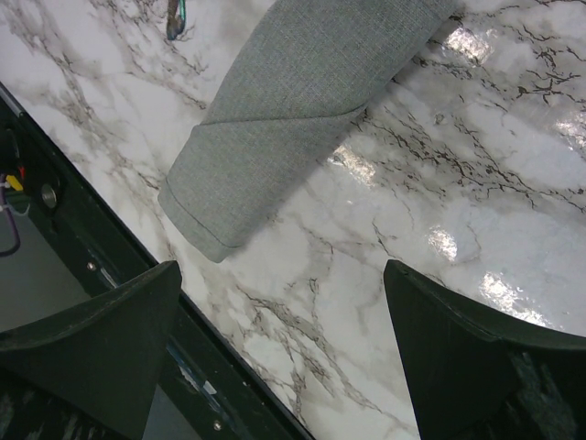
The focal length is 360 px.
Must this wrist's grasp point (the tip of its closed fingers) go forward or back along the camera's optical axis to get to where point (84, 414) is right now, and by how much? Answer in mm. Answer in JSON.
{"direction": "back", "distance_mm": 66}

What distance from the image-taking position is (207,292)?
13.80 inches

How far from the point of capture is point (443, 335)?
0.09 metres

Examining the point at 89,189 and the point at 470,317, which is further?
the point at 89,189

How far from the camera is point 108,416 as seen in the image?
0.305 ft

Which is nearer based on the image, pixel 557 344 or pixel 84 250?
pixel 557 344

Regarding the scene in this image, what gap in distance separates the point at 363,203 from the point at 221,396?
0.893 ft

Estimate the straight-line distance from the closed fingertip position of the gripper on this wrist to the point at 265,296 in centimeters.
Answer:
17.2

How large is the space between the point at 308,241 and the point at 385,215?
0.07 meters

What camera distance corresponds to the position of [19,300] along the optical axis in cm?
56.5

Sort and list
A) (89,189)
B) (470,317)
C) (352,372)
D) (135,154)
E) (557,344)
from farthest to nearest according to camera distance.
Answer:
(89,189) > (135,154) > (352,372) > (470,317) > (557,344)

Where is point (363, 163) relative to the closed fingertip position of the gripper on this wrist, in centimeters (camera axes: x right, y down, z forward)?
(5.1, -5.9, 9.2)

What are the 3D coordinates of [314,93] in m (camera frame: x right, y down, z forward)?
(0.011, -0.076, 0.214)

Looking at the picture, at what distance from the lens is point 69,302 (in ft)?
1.61

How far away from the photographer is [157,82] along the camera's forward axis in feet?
1.03

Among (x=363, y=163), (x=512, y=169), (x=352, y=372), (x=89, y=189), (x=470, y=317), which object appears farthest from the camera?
(x=89, y=189)

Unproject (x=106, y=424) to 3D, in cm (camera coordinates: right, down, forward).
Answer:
(-4.9, 5.2, 9.2)

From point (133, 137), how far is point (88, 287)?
22.3 centimetres

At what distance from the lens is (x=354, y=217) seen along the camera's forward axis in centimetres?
25.4

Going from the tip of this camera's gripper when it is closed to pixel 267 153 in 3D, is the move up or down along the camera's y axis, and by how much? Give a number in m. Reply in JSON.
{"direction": "up", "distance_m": 0.066}

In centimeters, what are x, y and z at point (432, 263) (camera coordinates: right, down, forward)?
(9.0, 2.7, 23.5)

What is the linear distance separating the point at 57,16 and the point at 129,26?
0.11 meters

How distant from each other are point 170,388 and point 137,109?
311 mm

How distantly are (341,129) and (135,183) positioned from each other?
0.23m

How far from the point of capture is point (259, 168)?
252 mm

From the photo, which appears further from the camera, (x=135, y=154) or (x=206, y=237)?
(x=135, y=154)

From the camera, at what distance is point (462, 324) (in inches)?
3.22
